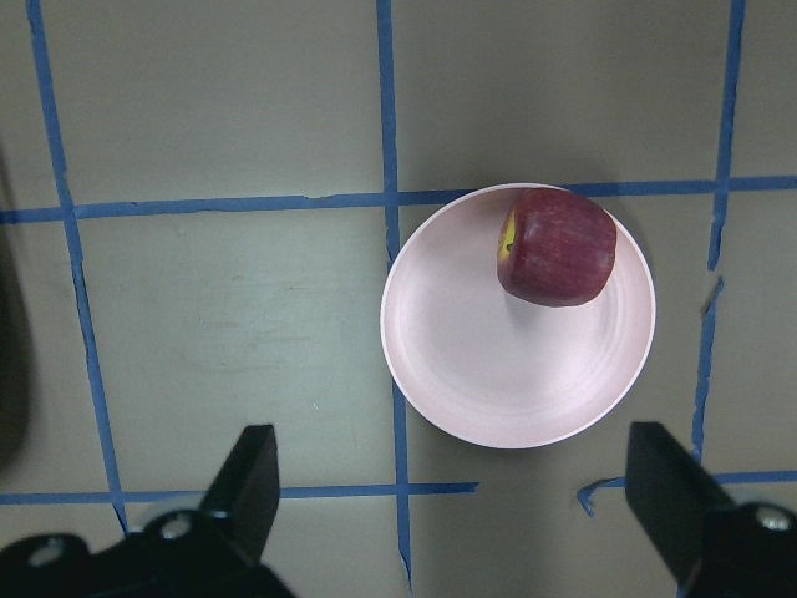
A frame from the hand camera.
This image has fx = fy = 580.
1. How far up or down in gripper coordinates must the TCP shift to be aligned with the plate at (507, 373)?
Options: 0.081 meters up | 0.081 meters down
0.081 meters down
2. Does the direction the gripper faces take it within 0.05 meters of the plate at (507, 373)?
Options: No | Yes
No
